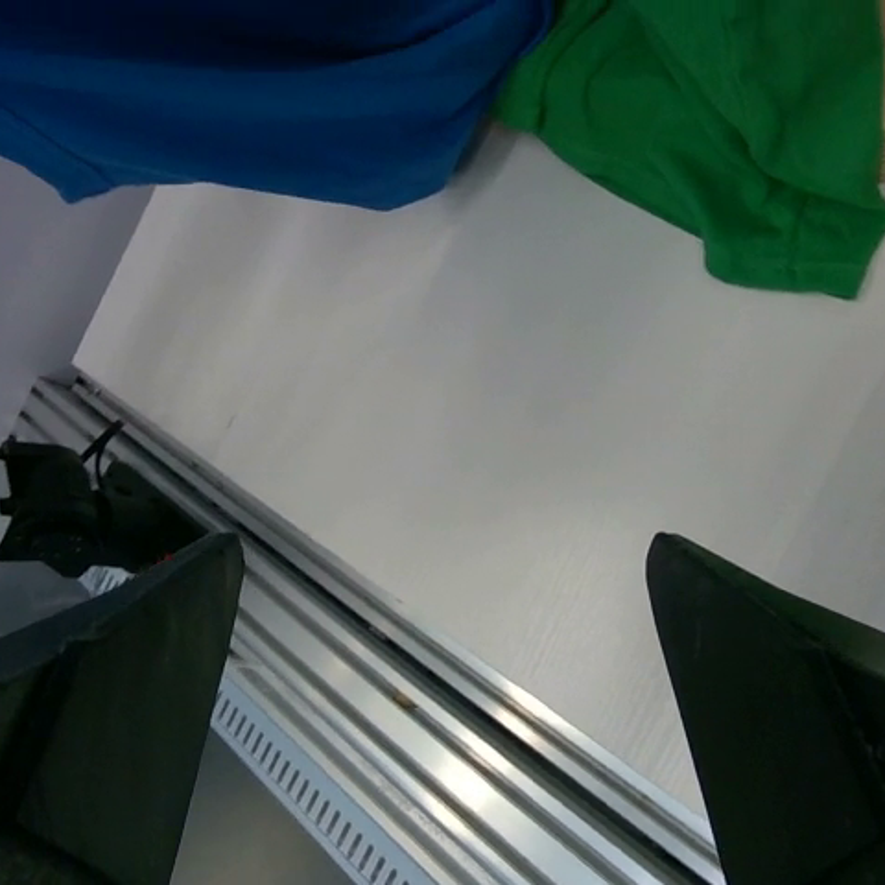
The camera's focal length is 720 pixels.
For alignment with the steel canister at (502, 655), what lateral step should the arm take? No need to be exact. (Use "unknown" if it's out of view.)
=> unknown
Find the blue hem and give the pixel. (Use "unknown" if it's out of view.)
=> (224, 91)
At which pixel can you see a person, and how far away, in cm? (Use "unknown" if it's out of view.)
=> unknown
